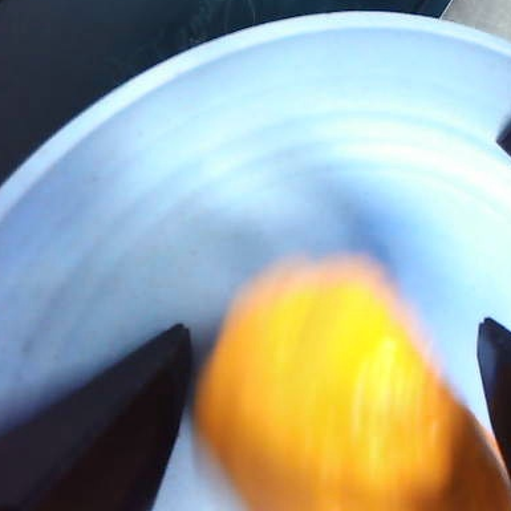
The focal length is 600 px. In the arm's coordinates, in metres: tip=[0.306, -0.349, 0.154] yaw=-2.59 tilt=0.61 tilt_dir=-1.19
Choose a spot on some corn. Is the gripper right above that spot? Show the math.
Corn: pixel (327, 393)
Where the gripper would land: (341, 337)
Offset right in the picture ≈ -0.004 m
Offset up in the picture ≈ -0.009 m
Picture right, in the arm's axes = (cos(yaw), sin(yaw)) = (cos(-2.59), sin(-2.59)) = (-0.852, -0.524)
Picture up, in the arm's axes = (-sin(yaw), cos(yaw)) = (0.524, -0.852)
Move = offset right · picture right + offset up · picture up = -0.004 · (-0.852, -0.524) + (-0.009) · (0.524, -0.852) = (-0.001, 0.010) m
Goal = tip + move = (0.306, -0.349) + (-0.001, 0.010) = (0.305, -0.339) m
Distance to move = √((-0.001)² + 0.010²) = 0.010 m
Lined up (within 0.02 m)? 0.010 < 0.02, so yes
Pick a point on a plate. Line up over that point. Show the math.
Plate: pixel (368, 128)
Where the gripper would land: (341, 337)
Offset right in the picture ≈ 0.009 m
Offset up in the picture ≈ 0.051 m
Picture right, in the arm's axes = (cos(yaw), sin(yaw)) = (cos(-2.59), sin(-2.59)) = (-0.852, -0.524)
Picture up, in the arm's axes = (-sin(yaw), cos(yaw)) = (0.524, -0.852)
Move = offset right · picture right + offset up · picture up = 0.009 · (-0.852, -0.524) + 0.051 · (0.524, -0.852) = (0.019, -0.048) m
Goal = tip + move = (0.306, -0.349) + (0.019, -0.048) = (0.325, -0.397) m
Distance to move = √(0.019² + (-0.048)²) = 0.052 m
Lined up before the move (within 0.02 m)? 0.052 ≥ 0.02, so no
